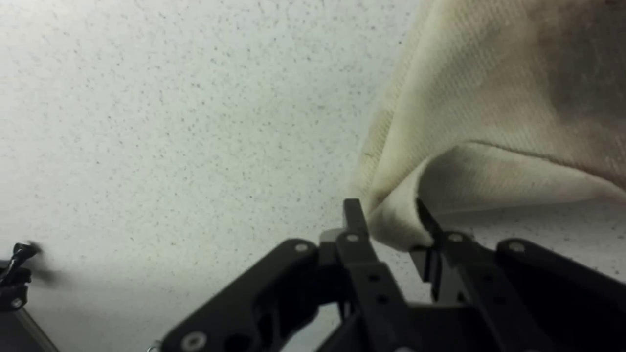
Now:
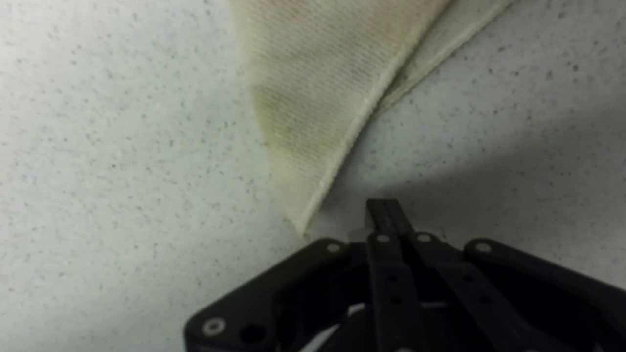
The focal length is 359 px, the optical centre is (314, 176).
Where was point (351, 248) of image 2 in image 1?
on the gripper
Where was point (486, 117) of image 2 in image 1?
hidden
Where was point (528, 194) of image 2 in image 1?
hidden
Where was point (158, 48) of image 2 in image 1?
[319, 143]
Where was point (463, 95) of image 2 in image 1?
hidden
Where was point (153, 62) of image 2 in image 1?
[311, 149]
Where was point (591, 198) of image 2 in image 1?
out of view
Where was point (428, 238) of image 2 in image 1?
on the gripper
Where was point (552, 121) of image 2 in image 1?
hidden
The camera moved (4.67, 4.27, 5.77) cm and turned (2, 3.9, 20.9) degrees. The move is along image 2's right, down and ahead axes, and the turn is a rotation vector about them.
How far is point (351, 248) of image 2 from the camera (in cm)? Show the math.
Match in image 1: it moves with the camera, so can't triangulate
Depth ≈ 12.8 cm
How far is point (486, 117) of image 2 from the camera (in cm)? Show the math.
Match in image 1: hidden, so can't triangulate
Depth ≈ 14.9 cm
